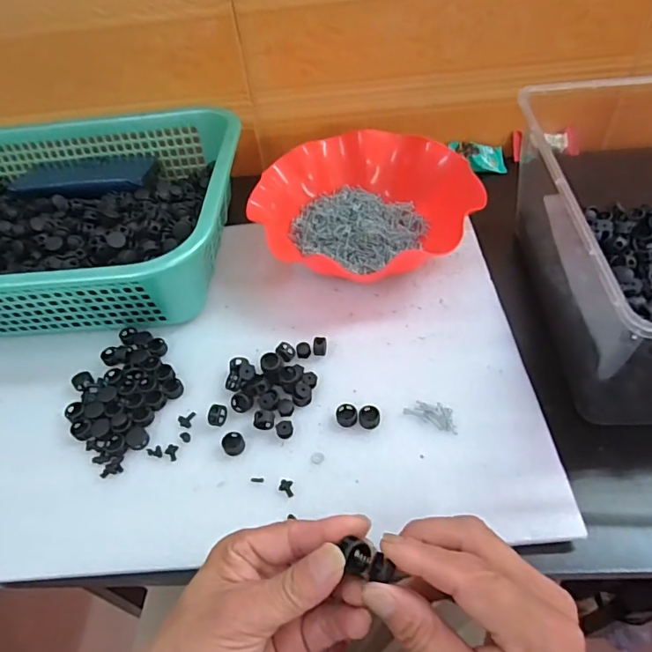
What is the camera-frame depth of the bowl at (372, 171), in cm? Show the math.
Edge pixels: (249, 220), (470, 166)
Physical span parallel to the image plane ≈ 24.5 cm
Span in pixels = √((470 - 249)² + (220 - 166)²) = 228 px
Focal length ≈ 490 px
Distance = focal length × physical span / span in pixels = 490 × 24.5 / 228 = 52.7 cm
